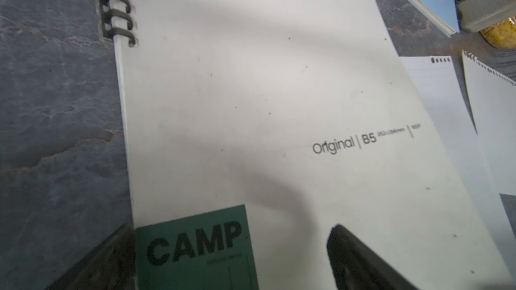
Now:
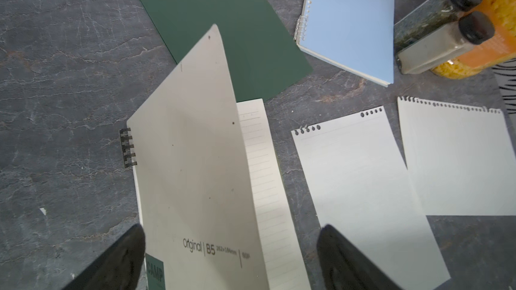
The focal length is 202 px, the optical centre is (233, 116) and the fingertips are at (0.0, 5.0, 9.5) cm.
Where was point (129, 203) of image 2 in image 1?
[96, 110]
